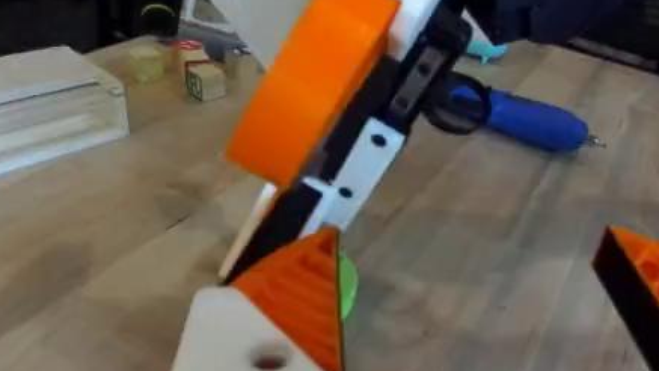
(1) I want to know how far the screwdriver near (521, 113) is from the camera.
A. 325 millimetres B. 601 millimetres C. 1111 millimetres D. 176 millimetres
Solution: B.
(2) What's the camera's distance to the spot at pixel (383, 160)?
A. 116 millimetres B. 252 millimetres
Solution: B.
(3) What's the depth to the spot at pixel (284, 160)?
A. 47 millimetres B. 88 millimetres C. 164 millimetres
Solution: C.
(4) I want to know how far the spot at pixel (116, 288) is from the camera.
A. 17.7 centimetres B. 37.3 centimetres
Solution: B.
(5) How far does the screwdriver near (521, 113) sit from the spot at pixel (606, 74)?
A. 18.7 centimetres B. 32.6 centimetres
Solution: B.
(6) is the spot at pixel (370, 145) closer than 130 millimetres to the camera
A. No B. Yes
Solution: A.
